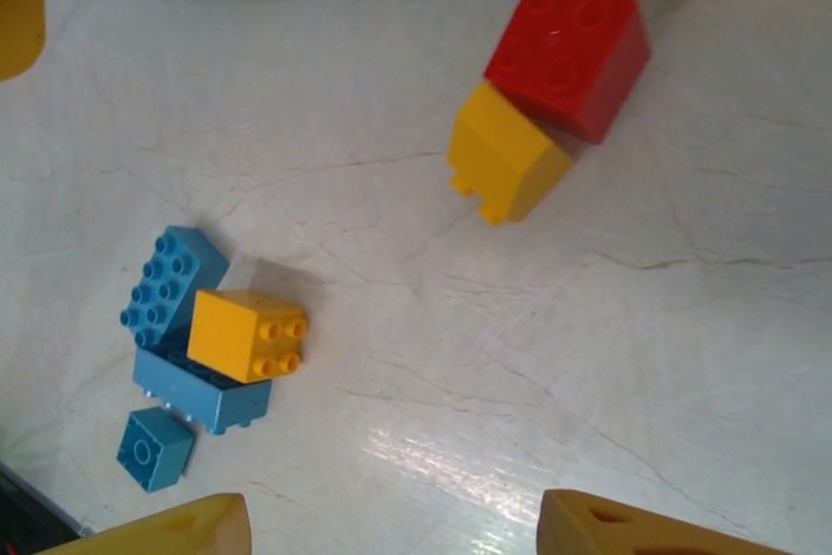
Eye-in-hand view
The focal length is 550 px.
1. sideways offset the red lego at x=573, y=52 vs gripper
Right 5.0 cm.
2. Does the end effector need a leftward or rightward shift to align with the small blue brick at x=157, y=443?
Left.
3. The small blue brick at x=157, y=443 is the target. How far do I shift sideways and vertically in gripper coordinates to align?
Left 12.1 cm, down 11.4 cm.
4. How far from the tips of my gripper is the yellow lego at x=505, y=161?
~11.7 cm.
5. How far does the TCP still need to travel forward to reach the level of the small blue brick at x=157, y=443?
~15.9 cm.
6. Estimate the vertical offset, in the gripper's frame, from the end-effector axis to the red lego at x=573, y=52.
Up 7.2 cm.
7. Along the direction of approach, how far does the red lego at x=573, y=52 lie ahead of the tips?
~9.8 cm.
